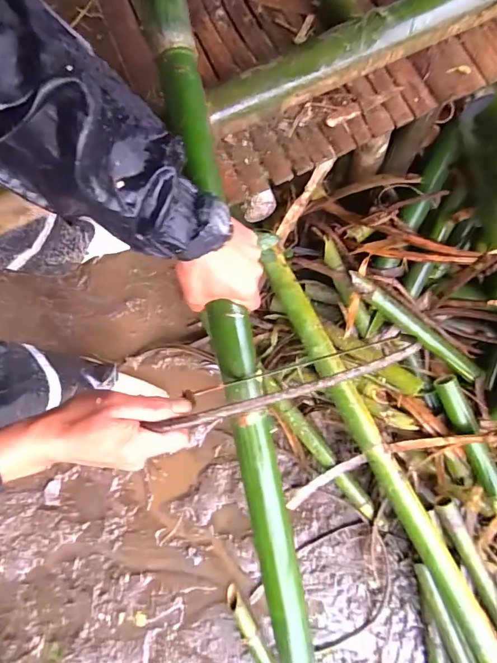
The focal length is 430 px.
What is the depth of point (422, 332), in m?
0.895
